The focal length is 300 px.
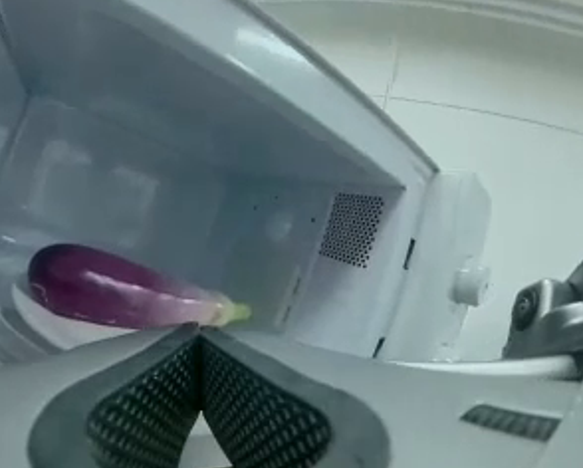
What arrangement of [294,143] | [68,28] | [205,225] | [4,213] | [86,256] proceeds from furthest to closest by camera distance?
[205,225], [4,213], [294,143], [86,256], [68,28]

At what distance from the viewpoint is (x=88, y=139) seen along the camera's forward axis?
0.282m

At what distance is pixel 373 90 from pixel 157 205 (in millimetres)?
2175

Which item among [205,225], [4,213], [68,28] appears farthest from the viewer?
[205,225]

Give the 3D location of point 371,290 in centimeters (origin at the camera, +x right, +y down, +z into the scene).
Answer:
(6.0, 4.3, 23.3)

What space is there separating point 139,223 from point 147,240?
1.04 inches

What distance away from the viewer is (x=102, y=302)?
6.27 inches

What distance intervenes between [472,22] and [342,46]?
44.42 inches

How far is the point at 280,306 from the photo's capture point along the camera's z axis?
0.930 feet

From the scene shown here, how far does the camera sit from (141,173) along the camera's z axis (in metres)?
0.336

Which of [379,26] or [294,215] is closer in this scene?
[294,215]

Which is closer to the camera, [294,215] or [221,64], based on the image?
[221,64]

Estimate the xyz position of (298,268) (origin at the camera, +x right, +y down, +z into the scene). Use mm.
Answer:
(7, 32, 281)

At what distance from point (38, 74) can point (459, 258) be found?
1.279ft

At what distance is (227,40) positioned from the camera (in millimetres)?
110

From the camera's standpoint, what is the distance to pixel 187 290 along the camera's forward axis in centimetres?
21.3

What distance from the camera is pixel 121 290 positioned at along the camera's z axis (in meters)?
0.169

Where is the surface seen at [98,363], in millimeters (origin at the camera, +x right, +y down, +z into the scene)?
(-51, 39, 71)

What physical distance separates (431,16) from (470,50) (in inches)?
17.70

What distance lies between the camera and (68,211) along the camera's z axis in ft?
0.952

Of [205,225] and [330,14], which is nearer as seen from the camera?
[205,225]

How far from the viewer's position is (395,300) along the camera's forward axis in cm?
24.5

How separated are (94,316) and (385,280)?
20.2 cm
